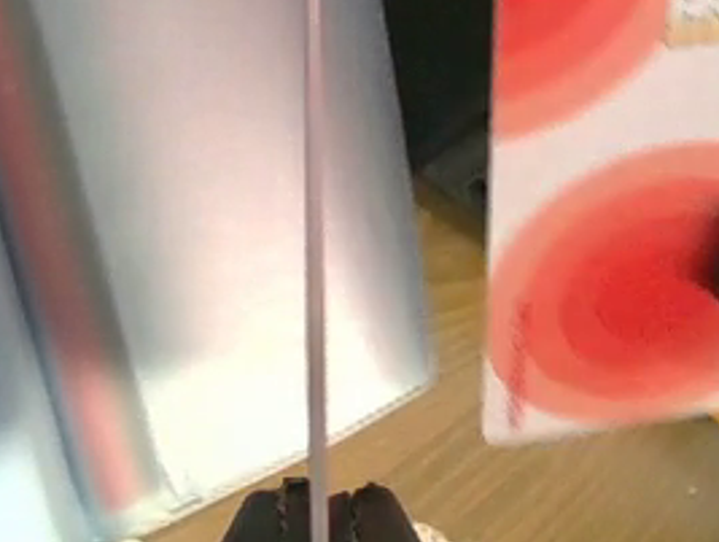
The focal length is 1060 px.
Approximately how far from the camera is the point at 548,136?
0.143m

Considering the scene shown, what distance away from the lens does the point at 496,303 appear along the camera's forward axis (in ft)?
0.521

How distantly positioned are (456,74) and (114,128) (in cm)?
6.8

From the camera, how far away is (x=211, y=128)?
0.144 m

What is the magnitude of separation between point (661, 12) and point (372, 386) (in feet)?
0.238

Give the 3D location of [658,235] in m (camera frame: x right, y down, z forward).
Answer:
(0.043, -0.005, 0.155)

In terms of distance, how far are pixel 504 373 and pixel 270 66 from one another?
6.0 centimetres

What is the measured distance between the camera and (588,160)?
14.6 centimetres

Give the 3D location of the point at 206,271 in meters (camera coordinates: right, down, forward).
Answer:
(-0.021, 0.000, 0.148)

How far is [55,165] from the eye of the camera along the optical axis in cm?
13.2

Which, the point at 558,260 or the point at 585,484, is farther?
the point at 585,484

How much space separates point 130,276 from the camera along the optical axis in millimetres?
142

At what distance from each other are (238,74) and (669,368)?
82mm

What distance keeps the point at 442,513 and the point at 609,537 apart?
11.1cm

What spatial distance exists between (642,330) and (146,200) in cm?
7.8

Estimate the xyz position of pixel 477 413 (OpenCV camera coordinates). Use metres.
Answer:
(0.029, 0.034, 0.264)

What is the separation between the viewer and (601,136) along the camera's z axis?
0.471 feet

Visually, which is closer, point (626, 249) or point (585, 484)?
point (626, 249)

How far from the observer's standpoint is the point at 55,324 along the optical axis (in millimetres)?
138

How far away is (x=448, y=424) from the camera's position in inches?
9.99
